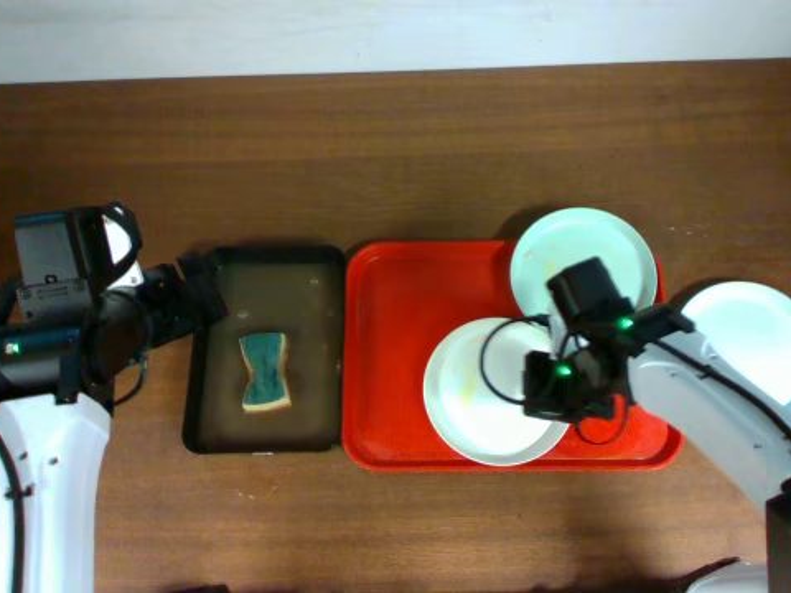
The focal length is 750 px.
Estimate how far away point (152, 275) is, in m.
0.645
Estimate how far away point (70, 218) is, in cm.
52.8
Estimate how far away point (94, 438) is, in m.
0.473
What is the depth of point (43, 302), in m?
0.523
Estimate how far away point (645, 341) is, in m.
0.609
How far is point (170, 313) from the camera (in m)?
0.651
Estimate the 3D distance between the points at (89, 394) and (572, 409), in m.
0.475
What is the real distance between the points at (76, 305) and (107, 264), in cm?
4.6
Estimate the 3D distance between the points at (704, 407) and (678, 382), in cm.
3.3
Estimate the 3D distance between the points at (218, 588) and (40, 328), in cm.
33.6
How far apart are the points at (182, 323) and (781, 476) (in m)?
0.477
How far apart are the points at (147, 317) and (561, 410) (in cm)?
41.4
